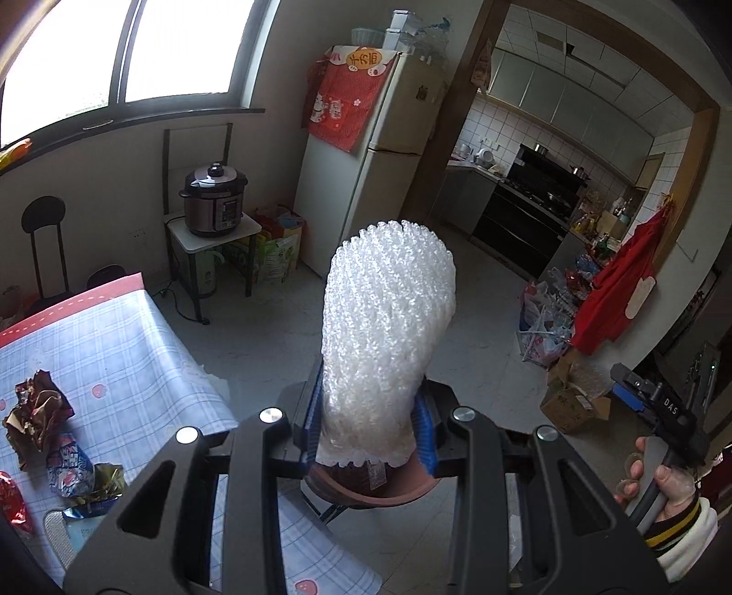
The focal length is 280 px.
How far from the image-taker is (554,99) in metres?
1.963

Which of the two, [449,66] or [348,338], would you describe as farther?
[449,66]

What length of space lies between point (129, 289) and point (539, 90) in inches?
141.46

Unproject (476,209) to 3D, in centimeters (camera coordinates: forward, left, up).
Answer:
(289.1, -122.4, 93.6)

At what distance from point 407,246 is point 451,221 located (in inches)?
129.47

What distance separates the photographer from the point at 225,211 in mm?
1019

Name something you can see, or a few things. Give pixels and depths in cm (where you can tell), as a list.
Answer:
- white foam fruit net (387, 334)
- pressure cooker (214, 199): 95.5 cm
- brown bin (366, 487): 49.9 cm
- checked cloth (137, 347): 33.0 cm
- fridge (366, 179): 130.2 cm

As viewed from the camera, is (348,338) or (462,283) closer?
(348,338)

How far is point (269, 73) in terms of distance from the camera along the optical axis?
3.491 feet

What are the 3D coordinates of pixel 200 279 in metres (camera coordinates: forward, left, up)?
(1.266, 0.852, 0.071)

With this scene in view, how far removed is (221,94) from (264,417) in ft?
5.477

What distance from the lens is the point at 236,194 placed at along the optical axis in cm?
101.9

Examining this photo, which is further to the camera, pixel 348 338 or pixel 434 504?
pixel 434 504

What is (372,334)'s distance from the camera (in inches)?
3.56

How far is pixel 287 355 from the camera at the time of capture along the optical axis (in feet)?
4.219

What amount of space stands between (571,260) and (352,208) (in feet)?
7.869

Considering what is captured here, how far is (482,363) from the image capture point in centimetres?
163.0

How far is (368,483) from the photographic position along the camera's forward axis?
499 mm
